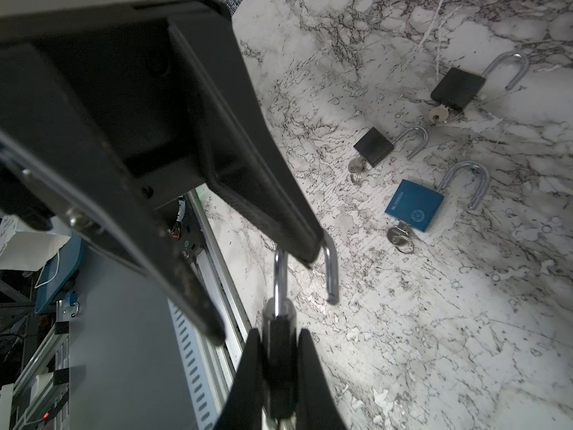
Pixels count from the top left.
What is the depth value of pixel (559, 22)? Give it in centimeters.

19.6

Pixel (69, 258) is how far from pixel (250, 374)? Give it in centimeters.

79.9

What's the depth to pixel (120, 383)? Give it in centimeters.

43.2

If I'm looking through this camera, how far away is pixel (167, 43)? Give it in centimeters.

7.1

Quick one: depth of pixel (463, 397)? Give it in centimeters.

18.5

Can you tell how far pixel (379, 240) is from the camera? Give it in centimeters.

24.0

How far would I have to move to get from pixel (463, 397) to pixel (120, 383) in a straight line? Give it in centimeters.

51.5

